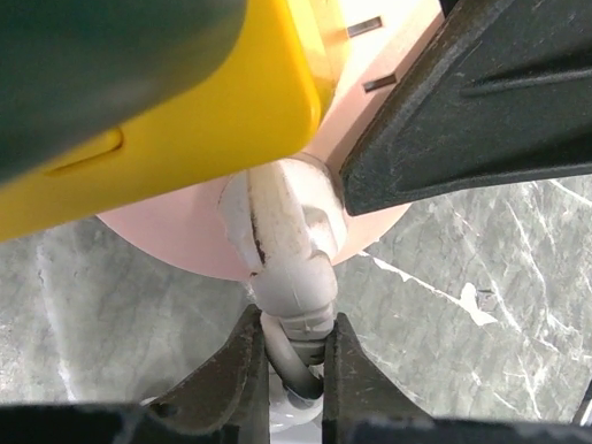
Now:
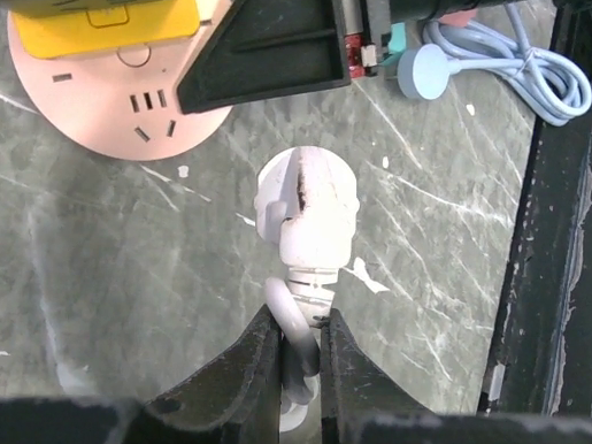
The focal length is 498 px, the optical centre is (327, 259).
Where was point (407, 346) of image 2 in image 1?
[502, 385]
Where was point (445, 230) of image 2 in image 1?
[580, 241]
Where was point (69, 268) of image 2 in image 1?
[97, 321]
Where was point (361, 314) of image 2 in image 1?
[458, 352]
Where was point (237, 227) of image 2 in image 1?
hidden
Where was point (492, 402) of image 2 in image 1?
hidden
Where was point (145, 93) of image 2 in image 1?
moved
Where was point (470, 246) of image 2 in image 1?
out of view
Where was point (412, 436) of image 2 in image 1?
on the gripper
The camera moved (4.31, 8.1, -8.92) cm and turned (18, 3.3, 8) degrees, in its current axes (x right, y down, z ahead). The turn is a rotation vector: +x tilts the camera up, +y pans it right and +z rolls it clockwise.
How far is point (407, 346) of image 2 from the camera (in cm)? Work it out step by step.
Same point in image 1: (502, 385)
Lens distortion: small
Without the rotation = (502, 385) rotated by (-18, -3.3, -8) degrees = (520, 538)
Disparity in y = 538 − 346 = 192 px
Pixels from centre = 538 − 259 = 279 px
Depth = (focal length × move down − pixels from centre × move ahead) ÷ disparity = (498 × 8.1 − 279 × (-8.92)) ÷ 192 = (4033.8 − (-2488.68)) ÷ 192 = 6522.48 ÷ 192 = 34.0 cm
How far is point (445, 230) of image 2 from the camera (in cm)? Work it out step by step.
Same point in image 1: (580, 241)
Lens distortion: small
Without the rotation = (580, 241) rotated by (-18, -3.3, -8) degrees = (557, 365)
Disparity in y = 365 − 230 = 135 px
Pixels from centre = 365 − 259 = 106 px
Depth = (focal length × move down − pixels from centre × move ahead) ÷ disparity = (498 × 8.1 − 106 × (-8.92)) ÷ 135 = (4033.8 − (-945.52)) ÷ 135 = 4979.32 ÷ 135 = 36.9 cm
